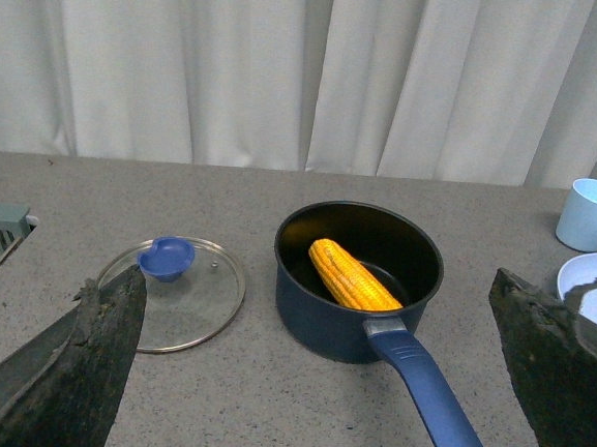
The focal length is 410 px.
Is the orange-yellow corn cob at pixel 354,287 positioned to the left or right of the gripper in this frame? Right, that's it.
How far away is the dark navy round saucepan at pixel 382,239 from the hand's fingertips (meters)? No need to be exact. 0.40 meters away.
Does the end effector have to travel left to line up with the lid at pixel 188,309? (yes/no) Yes
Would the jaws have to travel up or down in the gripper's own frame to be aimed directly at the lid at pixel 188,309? In the gripper's frame, the vertical direction toward the lid at pixel 188,309 is down.
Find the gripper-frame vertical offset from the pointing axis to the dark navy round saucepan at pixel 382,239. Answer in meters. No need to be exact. It's 0.21 meters down.
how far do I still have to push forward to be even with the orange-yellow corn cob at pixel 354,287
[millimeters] About 239 millimeters, forward only.
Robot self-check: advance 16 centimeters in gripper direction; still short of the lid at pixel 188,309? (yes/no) Yes
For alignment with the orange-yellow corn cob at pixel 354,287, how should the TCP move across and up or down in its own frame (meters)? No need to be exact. The gripper should go 0.07 meters right and 0.21 meters down.
